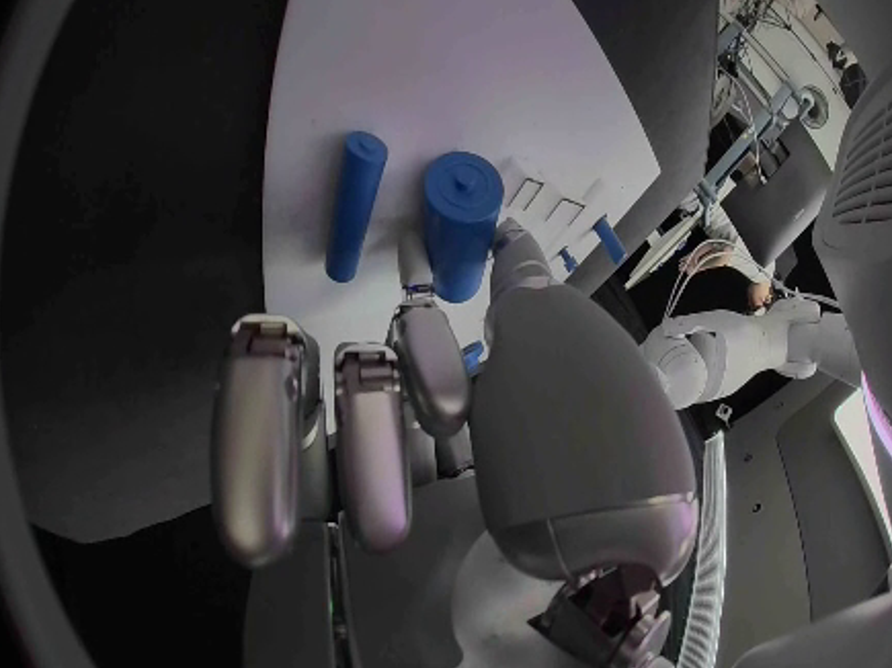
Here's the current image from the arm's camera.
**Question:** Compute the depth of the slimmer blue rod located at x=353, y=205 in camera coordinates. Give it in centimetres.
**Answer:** 8.5

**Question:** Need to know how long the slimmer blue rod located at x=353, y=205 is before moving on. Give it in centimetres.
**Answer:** 5.0

